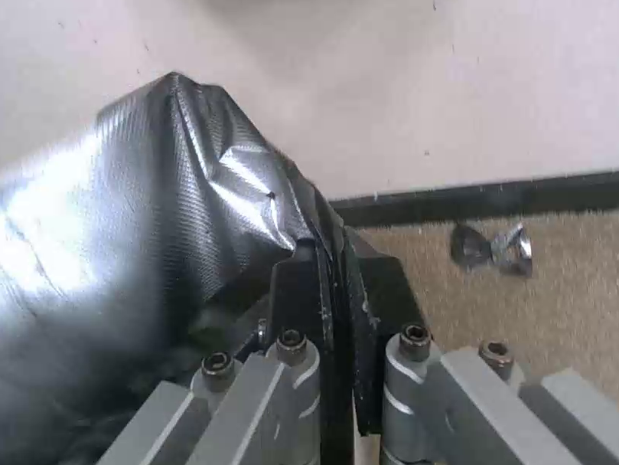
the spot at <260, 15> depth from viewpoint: 367 millimeters
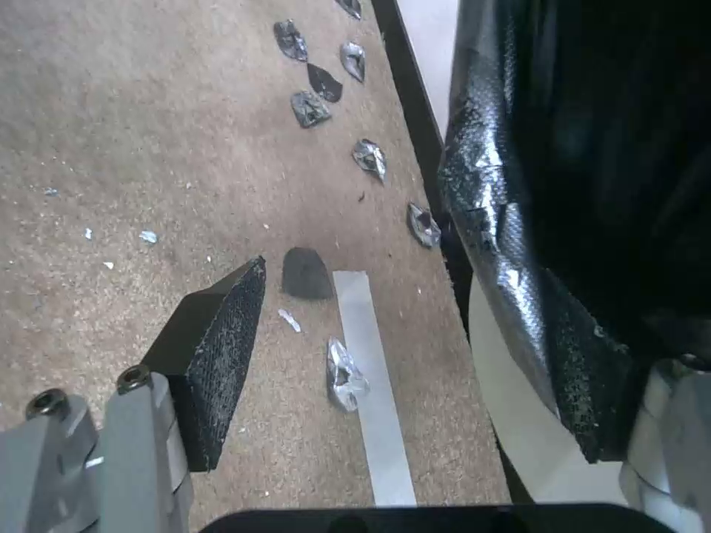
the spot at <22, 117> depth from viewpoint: 316 millimeters
